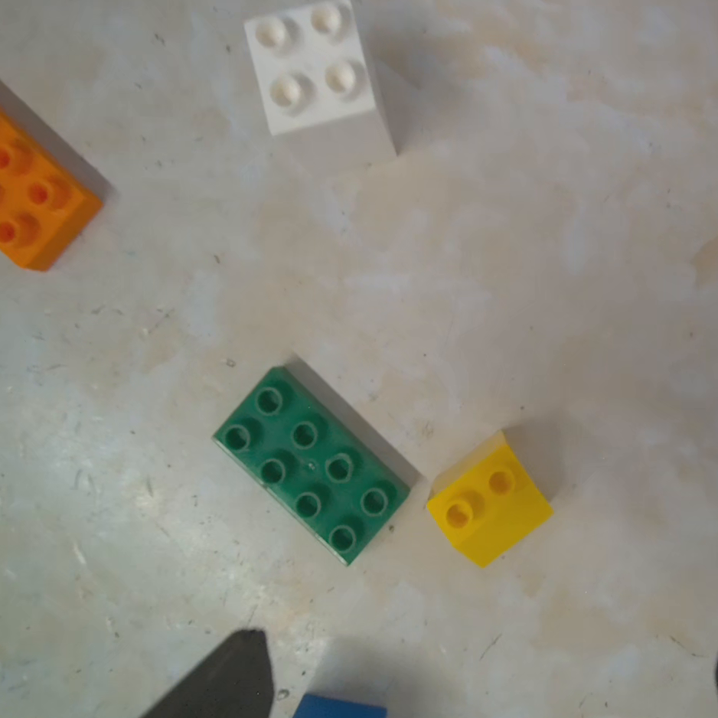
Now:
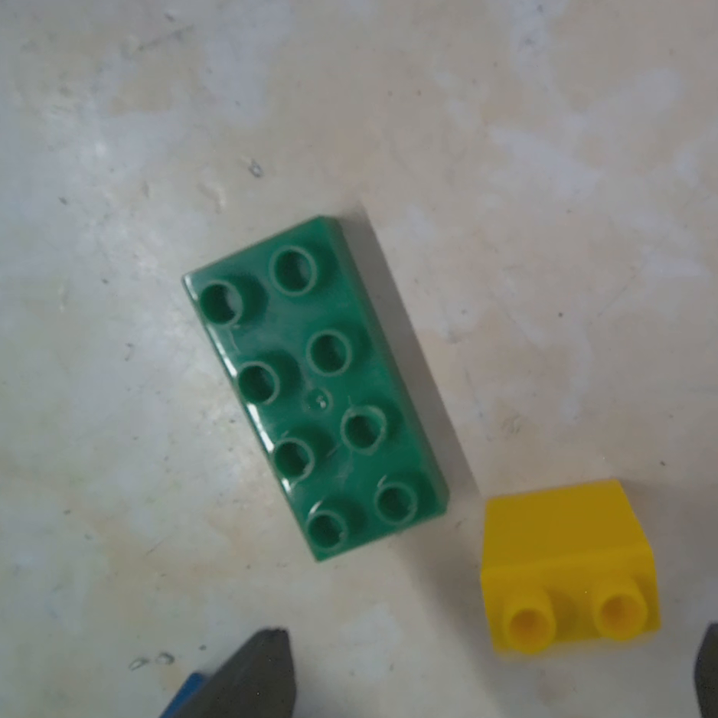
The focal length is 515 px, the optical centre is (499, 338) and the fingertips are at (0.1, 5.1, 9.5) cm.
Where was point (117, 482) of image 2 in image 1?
[214, 586]
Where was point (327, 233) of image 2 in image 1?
[279, 374]
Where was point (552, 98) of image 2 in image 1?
[368, 250]
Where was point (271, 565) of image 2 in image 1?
[324, 592]
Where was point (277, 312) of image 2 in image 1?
[268, 429]
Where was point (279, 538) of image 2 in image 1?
[323, 571]
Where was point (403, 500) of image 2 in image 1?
[378, 498]
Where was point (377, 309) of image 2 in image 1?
[323, 402]
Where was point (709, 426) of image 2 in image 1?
[536, 373]
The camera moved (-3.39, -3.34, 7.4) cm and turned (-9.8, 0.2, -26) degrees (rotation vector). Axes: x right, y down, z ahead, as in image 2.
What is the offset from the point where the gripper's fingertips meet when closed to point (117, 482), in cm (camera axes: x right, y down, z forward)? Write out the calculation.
In image 1: (214, 586)
Lens distortion: small, but non-square pixels can throw off triangulation
Depth: about 12.2 cm
Right of the camera: about -9.1 cm
Down from the camera: about 3.2 cm
From the fingertips = (right, down, depth) - fingertips = (-9.1, 3.2, 12.2) - (0.1, 5.1, 9.5) = (-9.2, -1.9, 2.7) cm
If I closed now, would that point be between the fingertips? no
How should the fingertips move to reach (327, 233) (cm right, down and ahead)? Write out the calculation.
In image 1: (279, 374)
Lens distortion: small, but non-square pixels can throw off triangulation
Depth: about 10.1 cm
Right of the camera: about -3.4 cm
Down from the camera: about -1.9 cm
From the fingertips = (right, down, depth) - fingertips = (-3.4, -1.9, 10.1) - (0.1, 5.1, 9.5) = (-3.5, -7.0, 0.6) cm
If I closed now, would that point be between the fingertips? no
